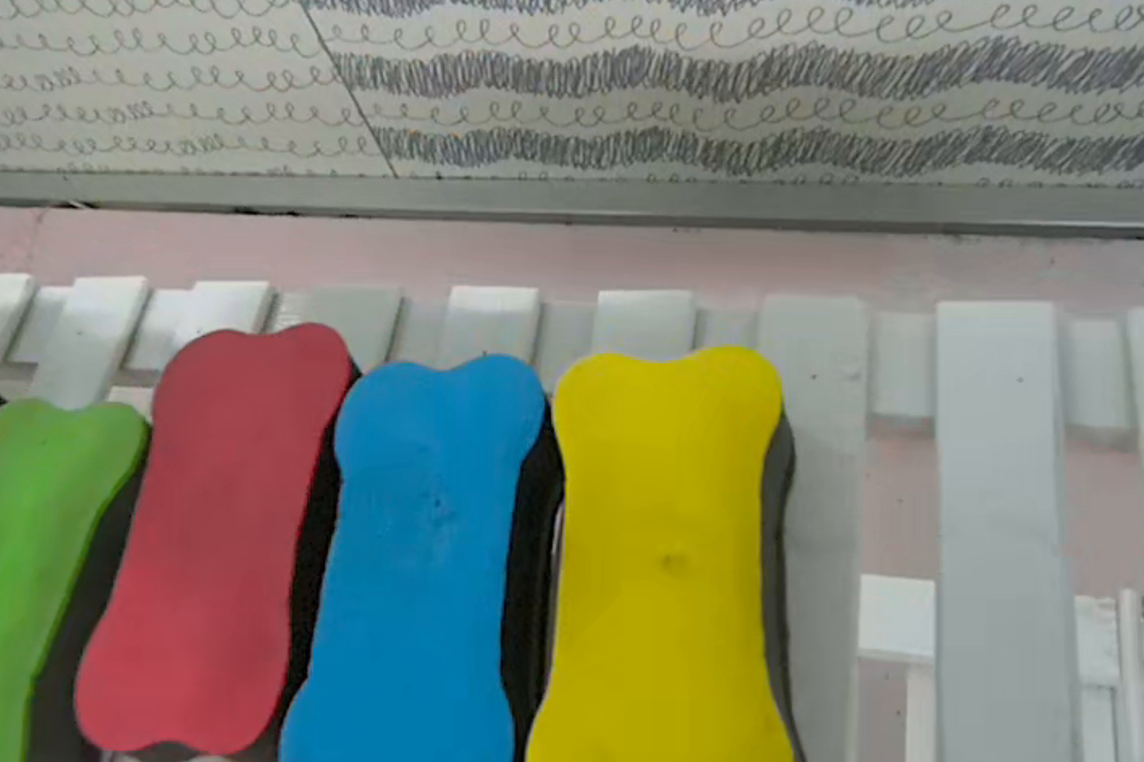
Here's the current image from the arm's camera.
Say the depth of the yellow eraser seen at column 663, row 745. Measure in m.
0.146 m
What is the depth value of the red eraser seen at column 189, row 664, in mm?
172 mm
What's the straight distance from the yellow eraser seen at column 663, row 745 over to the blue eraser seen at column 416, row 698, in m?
0.037 m
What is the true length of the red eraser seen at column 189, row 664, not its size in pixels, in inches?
2.7 in
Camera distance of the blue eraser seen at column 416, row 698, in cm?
15.9 cm
